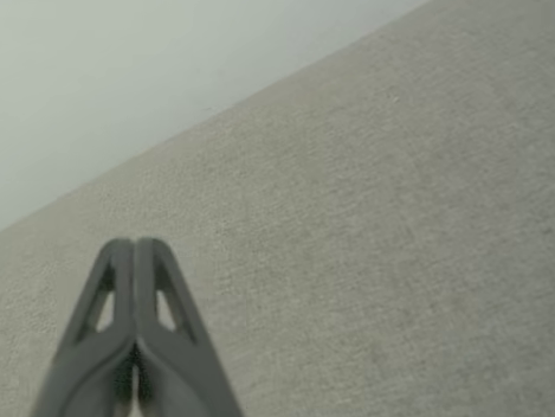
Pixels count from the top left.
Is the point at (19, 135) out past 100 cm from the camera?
nope
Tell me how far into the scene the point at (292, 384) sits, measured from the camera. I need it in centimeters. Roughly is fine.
about 24 cm
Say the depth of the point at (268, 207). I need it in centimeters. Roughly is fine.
about 34 cm
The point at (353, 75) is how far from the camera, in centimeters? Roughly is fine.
about 42 cm
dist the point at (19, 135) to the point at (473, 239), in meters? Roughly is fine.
about 0.55 m
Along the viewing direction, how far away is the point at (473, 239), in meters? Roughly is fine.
about 0.26 m
